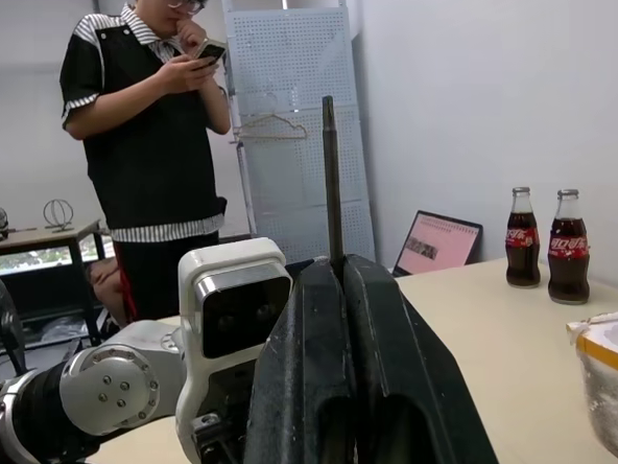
Where along the depth axis is the point at (289, 311), counting from the camera?
Answer: 7.4 cm
Tell me if the point at (235, 361) is farther away than the point at (314, 304). Return a boolean.
Answer: true
How far would I have to move to get from the point at (235, 361) to the point at (185, 271) in a straight line?
Answer: 4.5 cm
Compare the point at (218, 370) with the point at (426, 350): which one is closer to the camera?
Answer: the point at (426, 350)
